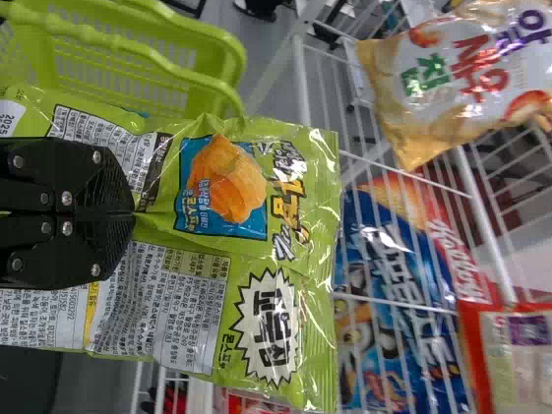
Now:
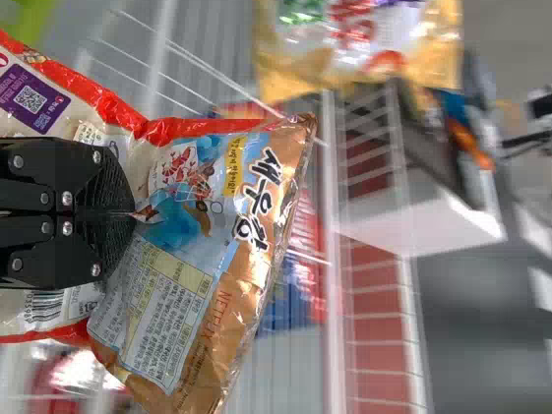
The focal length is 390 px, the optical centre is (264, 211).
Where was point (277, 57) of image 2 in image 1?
[409, 126]
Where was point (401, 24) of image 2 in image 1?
[535, 62]
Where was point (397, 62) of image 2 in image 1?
[540, 100]
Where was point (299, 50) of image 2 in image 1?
[429, 115]
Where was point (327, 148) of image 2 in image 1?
[474, 200]
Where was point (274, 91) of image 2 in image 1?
[411, 158]
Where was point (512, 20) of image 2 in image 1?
out of view
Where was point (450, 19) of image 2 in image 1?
out of view
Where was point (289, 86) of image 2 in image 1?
[426, 149]
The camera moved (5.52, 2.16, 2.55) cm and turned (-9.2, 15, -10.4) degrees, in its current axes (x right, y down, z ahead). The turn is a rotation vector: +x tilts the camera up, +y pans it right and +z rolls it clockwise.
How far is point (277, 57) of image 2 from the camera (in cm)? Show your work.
Same point in image 1: (409, 126)
Lens distortion: small
With the camera's turn undone = (409, 126) rotated by (9.2, -15, 10.4) degrees = (323, 84)
Parallax in x = 323 − 277 = 46 px
Pixels from centre = 323 − 264 = 59 px
Depth = (focal length × move right − pixels from centre × move ahead) / parallax = (390 × 5.52 − 59 × 2.55) / 46 = (2152.8 − 150.45) / 46 = 2002.35 / 46 = 43.5 cm
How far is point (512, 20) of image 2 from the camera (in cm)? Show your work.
Same point in image 1: out of view, so can't triangulate
Estimated depth ≈ 170.9 cm
